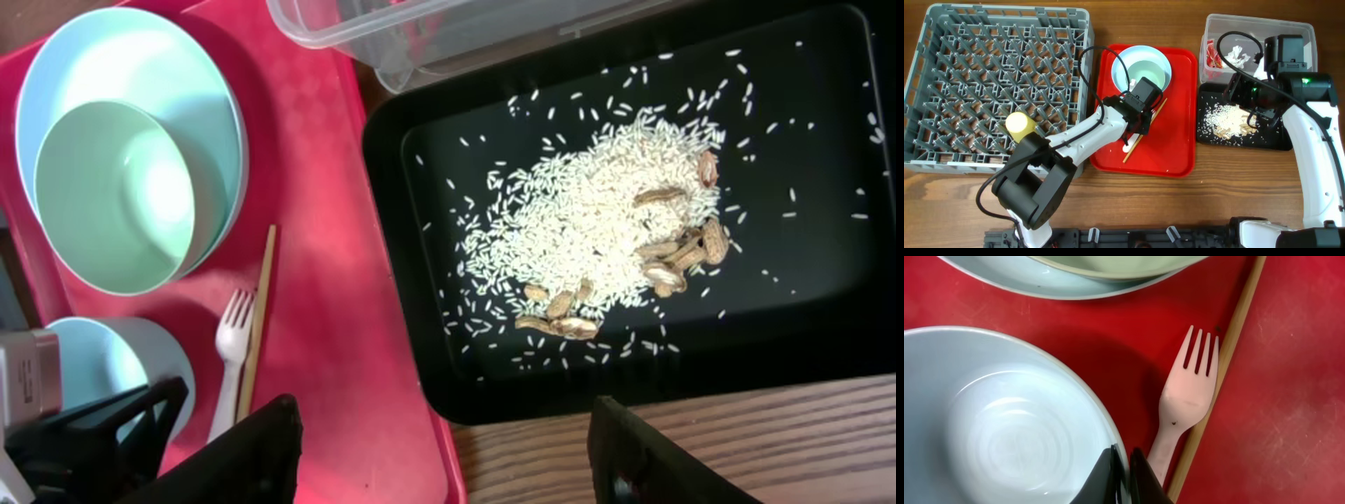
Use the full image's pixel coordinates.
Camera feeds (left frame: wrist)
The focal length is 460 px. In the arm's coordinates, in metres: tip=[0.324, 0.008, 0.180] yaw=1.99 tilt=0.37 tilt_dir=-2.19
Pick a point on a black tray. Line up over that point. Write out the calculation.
Black tray: at (841, 323)
Where the gripper would land: (505, 274)
Offset right in the image ≈ 0.180 m
Offset up in the image ≈ -0.020 m
Image right, in the arm's axes = (cos(yaw), sin(yaw)) = (cos(1.99), sin(1.99)) = (-0.407, 0.913)
Image up, in the arm's axes = (-sin(yaw), cos(yaw)) = (-0.913, -0.407)
Move = offset right × image right + offset up × image up = 0.180 × (-0.407, 0.913) + (-0.020) × (-0.913, -0.407) = (-0.055, 0.172) m
Target = tip + move = (0.324, 0.008) + (-0.055, 0.172) = (0.269, 0.180) m
Length of the move = √((-0.055)² + 0.172²) = 0.181 m
Lined up before moving (within 0.02 m)? 0.181 ≥ 0.02, so no
